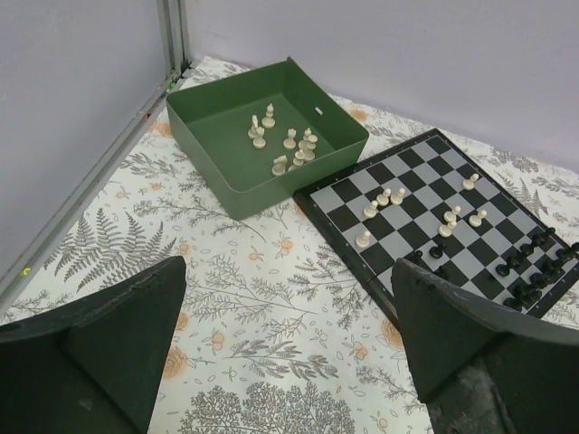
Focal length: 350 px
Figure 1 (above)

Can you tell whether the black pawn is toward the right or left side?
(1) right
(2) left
1
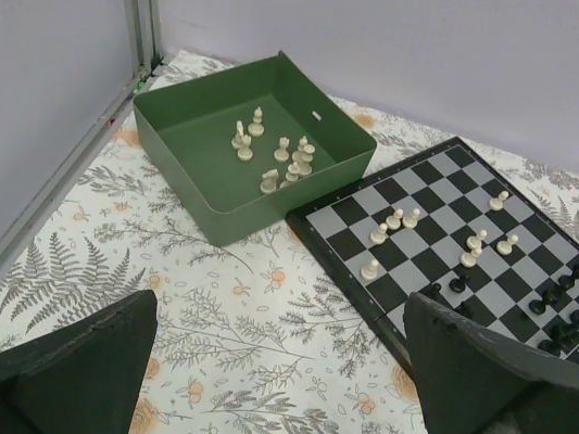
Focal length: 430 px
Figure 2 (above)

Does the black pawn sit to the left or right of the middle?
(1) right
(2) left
1
